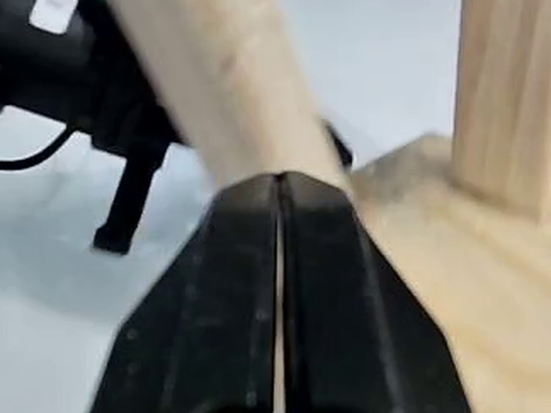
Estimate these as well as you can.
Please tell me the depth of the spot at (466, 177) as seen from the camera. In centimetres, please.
22.7 cm

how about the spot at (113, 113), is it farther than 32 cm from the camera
nope

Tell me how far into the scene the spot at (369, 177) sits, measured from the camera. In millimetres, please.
245 mm

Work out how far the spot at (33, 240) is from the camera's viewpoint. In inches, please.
8.9 in

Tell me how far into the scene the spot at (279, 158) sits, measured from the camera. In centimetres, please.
11.3 cm

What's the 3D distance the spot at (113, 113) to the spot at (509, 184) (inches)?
6.2 in

